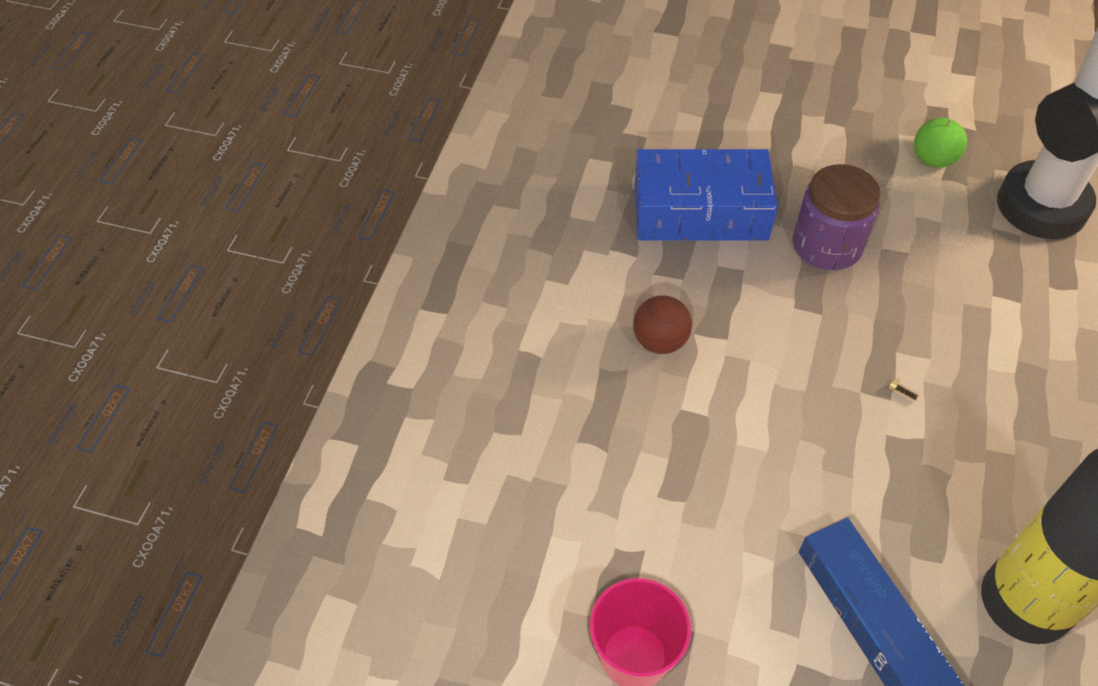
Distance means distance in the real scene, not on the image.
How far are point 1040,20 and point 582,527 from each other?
1067 mm

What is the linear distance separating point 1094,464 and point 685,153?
0.626m

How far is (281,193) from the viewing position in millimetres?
2241

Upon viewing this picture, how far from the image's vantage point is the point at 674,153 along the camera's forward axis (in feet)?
4.207

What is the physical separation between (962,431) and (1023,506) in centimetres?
10.0

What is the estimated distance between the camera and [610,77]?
57.39 inches

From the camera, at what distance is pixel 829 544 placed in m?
1.007

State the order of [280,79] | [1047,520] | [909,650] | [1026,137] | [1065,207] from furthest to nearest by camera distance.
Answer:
[280,79]
[1026,137]
[1065,207]
[909,650]
[1047,520]

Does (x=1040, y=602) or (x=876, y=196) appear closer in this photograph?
(x=1040, y=602)

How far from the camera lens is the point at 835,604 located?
1.003m

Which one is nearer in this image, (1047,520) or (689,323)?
(1047,520)

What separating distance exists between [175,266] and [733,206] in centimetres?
133.4

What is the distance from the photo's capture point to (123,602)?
1.711 meters

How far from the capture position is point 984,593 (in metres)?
1.010

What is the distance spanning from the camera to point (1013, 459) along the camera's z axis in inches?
43.43

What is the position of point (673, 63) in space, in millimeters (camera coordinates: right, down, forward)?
(179, -401, 1475)

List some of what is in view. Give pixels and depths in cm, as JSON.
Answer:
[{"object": "bolt", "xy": [901, 388], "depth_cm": 114.5}, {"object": "ball", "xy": [662, 324], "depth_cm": 113.4}]

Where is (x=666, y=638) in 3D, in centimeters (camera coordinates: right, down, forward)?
(11.1, 27.8, 97.1)
